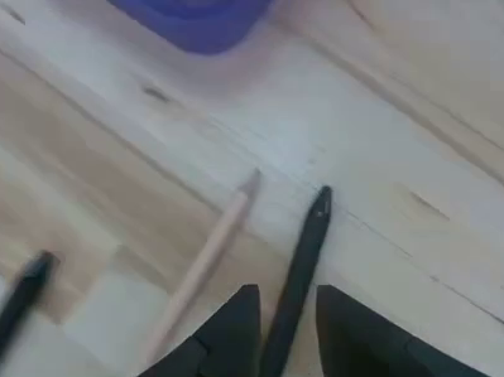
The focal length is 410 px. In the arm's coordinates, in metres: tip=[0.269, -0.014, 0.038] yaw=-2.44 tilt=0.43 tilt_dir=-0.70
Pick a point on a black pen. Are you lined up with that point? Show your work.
Black pen: at (298, 270)
Going straight down, the gripper lands at: (284, 283)
Error right in the image ≈ 0.005 m
Error up in the image ≈ 0.005 m
Image right, in the arm's axes = (cos(yaw), sin(yaw)) = (cos(-2.44), sin(-2.44)) = (-0.764, -0.645)
Image up, in the arm's axes = (-sin(yaw), cos(yaw)) = (0.645, -0.764)
Move = error right · image right + error up · image up = 0.005 · (-0.764, -0.645) + 0.005 · (0.645, -0.764) = (-0.001, -0.007) m
New position = tip + move = (0.269, -0.014) + (-0.001, -0.007) = (0.268, -0.021) m
Distance to move = √((-0.001)² + (-0.007)²) = 0.007 m
Lined up (within 0.02 m)? 0.007 < 0.02, so yes
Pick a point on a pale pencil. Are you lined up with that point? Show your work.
Pale pencil: at (211, 257)
Going straight down, the gripper lands at: (284, 283)
Error right in the image ≈ -0.030 m
Error up in the image ≈ 0.010 m
Image right, in the arm's axes = (cos(yaw), sin(yaw)) = (cos(-2.44), sin(-2.44)) = (-0.764, -0.645)
Image up, in the arm's axes = (-sin(yaw), cos(yaw)) = (0.645, -0.764)
Move = error right · image right + error up · image up = -0.030 · (-0.764, -0.645) + 0.010 · (0.645, -0.764) = (0.029, 0.012) m
New position = tip + move = (0.269, -0.014) + (0.029, 0.012) = (0.298, -0.002) m
Distance to move = √(0.029² + 0.012²) = 0.031 m
Lined up (within 0.02 m)? 0.031 ≥ 0.02, so no
